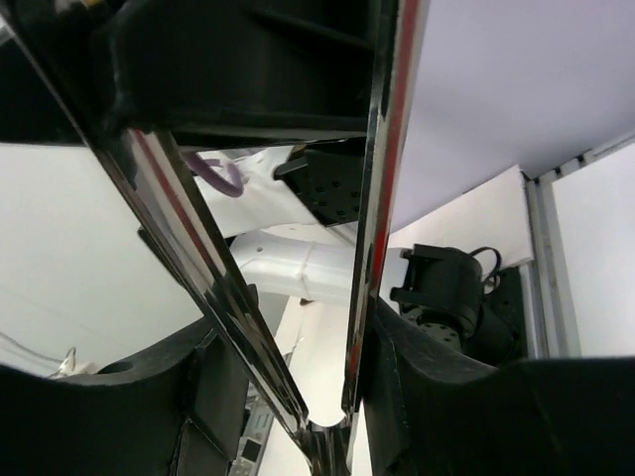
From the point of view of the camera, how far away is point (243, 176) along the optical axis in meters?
0.310

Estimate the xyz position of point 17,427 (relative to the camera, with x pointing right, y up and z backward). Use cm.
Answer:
(-2.7, -1.6, -3.4)

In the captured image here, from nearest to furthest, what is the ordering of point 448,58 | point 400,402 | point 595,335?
point 400,402, point 595,335, point 448,58

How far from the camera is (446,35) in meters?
0.470

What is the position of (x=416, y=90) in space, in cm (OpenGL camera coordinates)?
(13.2, 20.5, -53.2)

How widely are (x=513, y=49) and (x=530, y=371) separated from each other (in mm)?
533

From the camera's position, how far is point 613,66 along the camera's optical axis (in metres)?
0.445

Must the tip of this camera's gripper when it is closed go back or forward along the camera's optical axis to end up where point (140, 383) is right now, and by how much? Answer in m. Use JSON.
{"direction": "back", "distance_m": 0.088}

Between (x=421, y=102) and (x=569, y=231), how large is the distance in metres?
0.252

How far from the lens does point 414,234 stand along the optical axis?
68.3 cm

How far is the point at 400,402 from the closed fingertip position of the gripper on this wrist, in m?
0.096

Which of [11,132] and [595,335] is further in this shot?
[595,335]

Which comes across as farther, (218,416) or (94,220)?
(94,220)

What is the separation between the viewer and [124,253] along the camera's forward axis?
2.881 feet

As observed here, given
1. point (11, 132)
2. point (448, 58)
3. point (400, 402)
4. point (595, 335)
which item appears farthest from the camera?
point (448, 58)

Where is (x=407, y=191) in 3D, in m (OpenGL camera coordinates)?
(0.149, 0.083, -0.666)

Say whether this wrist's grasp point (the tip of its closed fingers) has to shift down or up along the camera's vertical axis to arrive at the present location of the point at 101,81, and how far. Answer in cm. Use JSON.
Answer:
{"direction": "up", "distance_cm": 4.2}

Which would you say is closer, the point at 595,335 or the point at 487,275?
the point at 595,335

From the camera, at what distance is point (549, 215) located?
47.4 cm

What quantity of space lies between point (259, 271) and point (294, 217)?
13.4cm

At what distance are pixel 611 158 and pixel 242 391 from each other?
1.667ft

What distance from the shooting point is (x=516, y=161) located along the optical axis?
1.856ft

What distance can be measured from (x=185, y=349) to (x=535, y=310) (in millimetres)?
418

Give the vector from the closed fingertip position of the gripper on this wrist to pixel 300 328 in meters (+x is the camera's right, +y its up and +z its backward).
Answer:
(-0.035, -0.164, -0.669)

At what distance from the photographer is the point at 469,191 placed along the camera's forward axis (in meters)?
0.623

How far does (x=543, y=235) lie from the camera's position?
0.462 metres

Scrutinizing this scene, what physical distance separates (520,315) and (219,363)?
0.411 m
